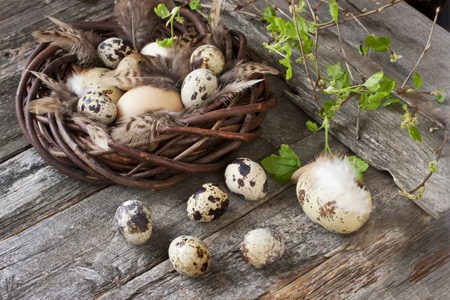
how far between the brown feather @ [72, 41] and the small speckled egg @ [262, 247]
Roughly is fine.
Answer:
9in.
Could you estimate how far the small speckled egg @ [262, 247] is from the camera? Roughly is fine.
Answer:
25in.
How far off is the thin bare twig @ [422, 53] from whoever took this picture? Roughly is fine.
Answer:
28in.
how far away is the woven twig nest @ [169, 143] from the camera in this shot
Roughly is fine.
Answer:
26in.
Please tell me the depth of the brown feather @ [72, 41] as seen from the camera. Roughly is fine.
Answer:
29in.
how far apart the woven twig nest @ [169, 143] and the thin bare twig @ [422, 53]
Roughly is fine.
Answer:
8in.
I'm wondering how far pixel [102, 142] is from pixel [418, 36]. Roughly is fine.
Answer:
12in.
